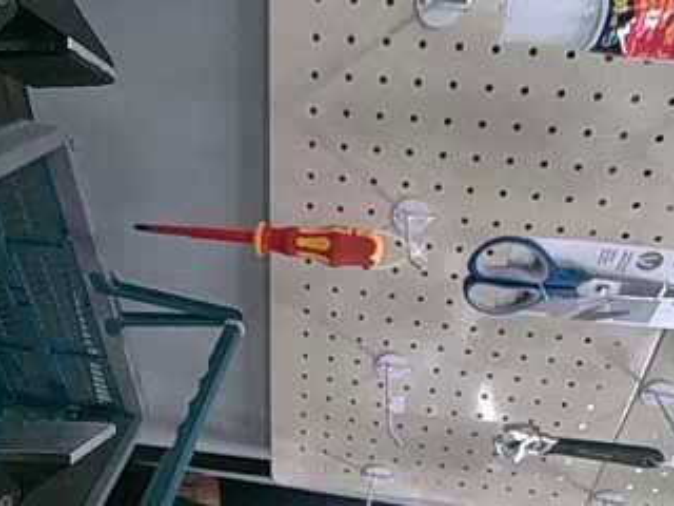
Query: Depth-wise, how much farther is the surface at x=352, y=300 than the surface at x=456, y=102, in cm? Roughly is fine.
Result: 9 cm
Query: Depth-wise, how much farther is the surface at x=276, y=376 than the surface at x=641, y=64, in cm? Roughly is fine.
Result: 17 cm
Query: Depth-wise, how much farther is the surface at x=184, y=188 than the surface at x=514, y=298, in cm? Roughly is fine.
Result: 10 cm
